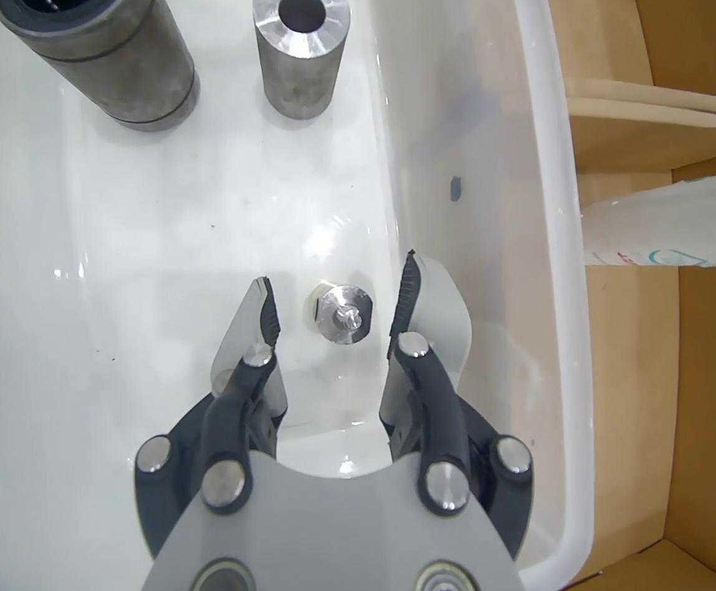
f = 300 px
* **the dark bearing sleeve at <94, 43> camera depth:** 8.1 centimeters.
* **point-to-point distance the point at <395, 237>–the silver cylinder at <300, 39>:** 10.3 centimeters.
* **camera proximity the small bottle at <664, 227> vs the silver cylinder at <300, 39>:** The silver cylinder.
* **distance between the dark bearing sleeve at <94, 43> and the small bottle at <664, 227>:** 23.7 centimeters.
